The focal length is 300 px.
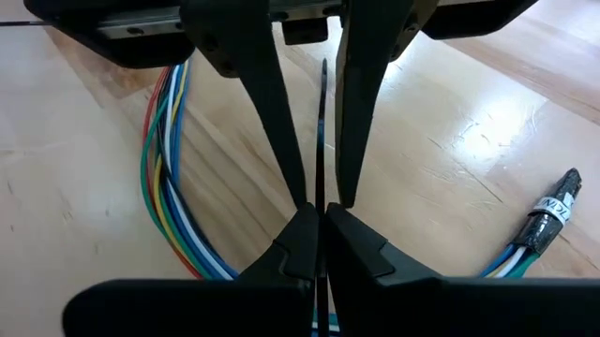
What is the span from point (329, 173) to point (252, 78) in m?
0.079

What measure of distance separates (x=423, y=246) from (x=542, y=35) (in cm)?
22.8

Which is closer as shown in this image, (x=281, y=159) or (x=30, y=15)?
(x=281, y=159)

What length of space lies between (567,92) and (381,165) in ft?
0.503

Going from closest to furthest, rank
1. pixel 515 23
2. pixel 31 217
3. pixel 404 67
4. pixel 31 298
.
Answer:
pixel 31 298 < pixel 31 217 < pixel 404 67 < pixel 515 23

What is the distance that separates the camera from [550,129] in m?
0.185

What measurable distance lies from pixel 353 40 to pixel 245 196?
9.1 centimetres

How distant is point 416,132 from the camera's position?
7.14 inches

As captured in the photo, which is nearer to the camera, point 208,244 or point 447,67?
point 208,244

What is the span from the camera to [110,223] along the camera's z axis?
0.143 m

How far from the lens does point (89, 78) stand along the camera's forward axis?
203 mm

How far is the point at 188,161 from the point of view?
165 mm

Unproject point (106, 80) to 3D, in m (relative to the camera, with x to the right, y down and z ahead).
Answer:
(-0.129, -0.060, 0.202)

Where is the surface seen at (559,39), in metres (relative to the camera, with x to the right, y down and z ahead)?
(0.210, -0.104, 0.241)

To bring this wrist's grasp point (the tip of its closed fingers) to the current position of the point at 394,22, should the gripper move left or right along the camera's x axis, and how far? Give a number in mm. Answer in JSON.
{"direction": "right", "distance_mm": 20}

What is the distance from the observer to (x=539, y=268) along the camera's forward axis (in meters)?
0.136

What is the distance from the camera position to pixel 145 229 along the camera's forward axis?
0.142 meters

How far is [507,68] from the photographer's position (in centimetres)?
21.9

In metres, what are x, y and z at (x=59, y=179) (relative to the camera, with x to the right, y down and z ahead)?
(-0.125, 0.005, 0.157)

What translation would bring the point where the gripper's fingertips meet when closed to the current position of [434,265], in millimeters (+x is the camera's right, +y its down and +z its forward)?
(51, 25, 26)

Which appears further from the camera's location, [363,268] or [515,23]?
[515,23]

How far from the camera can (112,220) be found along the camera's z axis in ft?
0.472

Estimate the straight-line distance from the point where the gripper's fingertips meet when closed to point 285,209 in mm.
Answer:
44

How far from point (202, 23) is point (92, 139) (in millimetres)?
122

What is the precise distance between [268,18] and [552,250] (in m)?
0.161

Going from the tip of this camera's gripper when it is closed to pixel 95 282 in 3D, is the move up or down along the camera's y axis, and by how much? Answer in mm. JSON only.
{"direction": "down", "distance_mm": 30}

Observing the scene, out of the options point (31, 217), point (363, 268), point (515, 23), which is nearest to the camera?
point (363, 268)
